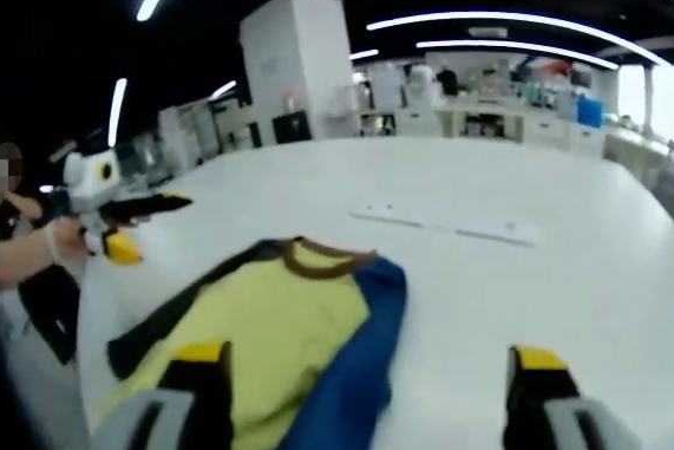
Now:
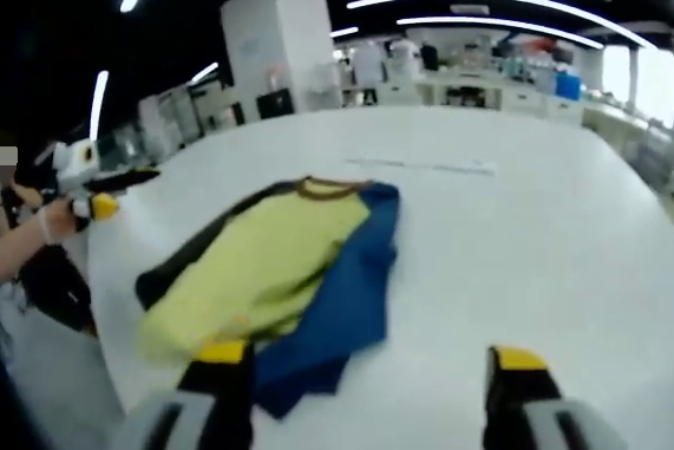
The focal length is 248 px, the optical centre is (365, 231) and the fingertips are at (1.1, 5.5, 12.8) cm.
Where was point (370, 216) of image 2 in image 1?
[368, 316]
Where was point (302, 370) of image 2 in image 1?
out of view
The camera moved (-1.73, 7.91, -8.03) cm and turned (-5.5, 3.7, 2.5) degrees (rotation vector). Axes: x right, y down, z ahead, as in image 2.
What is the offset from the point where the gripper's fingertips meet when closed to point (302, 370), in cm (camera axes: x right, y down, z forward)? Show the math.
In image 1: out of view, so can't triangulate
Estimated depth ≈ 14.5 cm
Right of the camera ≈ -4.2 cm
Down from the camera ≈ 9.4 cm
From the fingertips = (right, down, depth) - fingertips = (-4.2, 9.4, 14.5) - (1.1, 5.5, 12.8) = (-5.3, 3.9, 1.7) cm
Between the fingers? no
